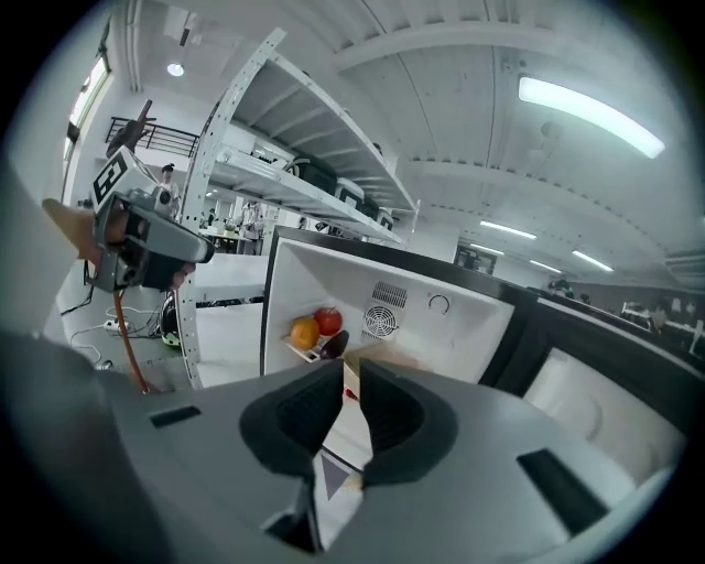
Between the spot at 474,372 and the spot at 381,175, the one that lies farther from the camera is the spot at 381,175.
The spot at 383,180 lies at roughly 47.9 in from the camera.
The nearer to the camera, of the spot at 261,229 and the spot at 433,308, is the spot at 433,308.
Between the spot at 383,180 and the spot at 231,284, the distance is 50.4 in.
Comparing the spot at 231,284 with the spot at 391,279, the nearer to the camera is the spot at 391,279.
